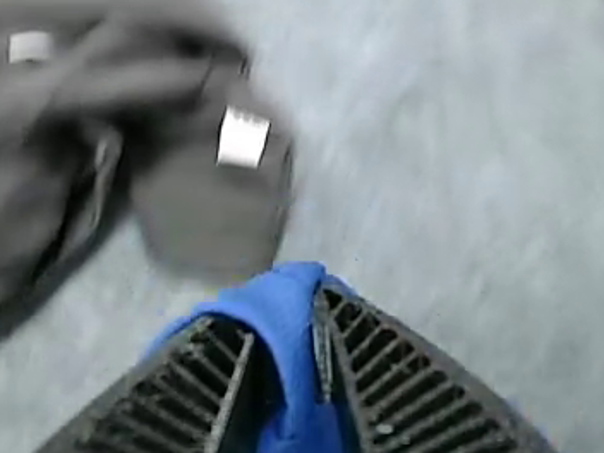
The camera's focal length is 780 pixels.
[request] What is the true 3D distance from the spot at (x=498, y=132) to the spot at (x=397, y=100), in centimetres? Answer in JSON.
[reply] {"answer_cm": 4.0}
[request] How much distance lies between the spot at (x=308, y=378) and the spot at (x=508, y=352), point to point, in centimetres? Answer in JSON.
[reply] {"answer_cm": 15.6}
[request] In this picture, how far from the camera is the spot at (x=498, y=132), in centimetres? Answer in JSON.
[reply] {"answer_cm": 28.7}
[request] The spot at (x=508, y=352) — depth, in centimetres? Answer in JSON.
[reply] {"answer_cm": 26.7}
